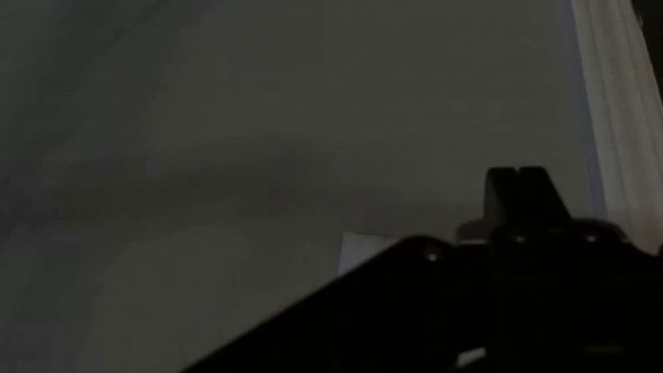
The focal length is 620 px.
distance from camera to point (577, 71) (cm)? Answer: 42.4 cm
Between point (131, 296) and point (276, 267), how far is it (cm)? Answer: 6.9 cm
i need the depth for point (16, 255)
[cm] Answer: 32.5 cm
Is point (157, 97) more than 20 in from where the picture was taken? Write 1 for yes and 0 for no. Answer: 0
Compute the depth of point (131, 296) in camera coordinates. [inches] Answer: 12.5 in
